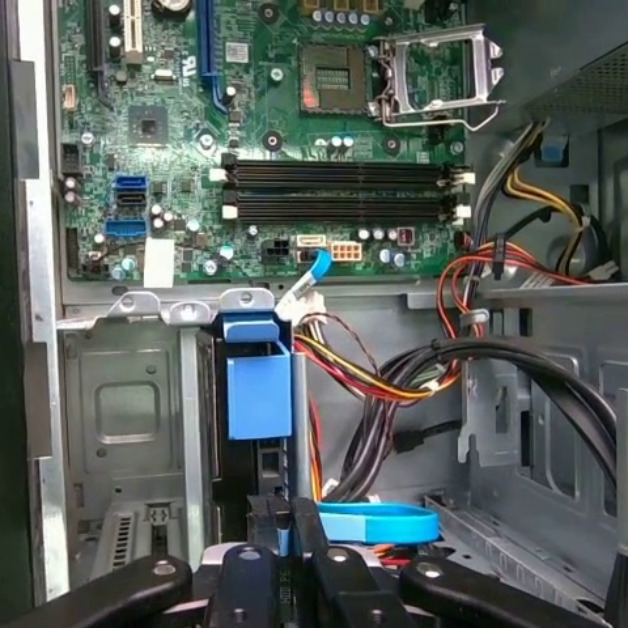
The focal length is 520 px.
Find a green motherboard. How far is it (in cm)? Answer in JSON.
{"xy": [276, 85], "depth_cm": 30.8}
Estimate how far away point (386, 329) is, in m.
0.34
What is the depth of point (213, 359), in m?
0.17
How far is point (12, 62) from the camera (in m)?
0.14
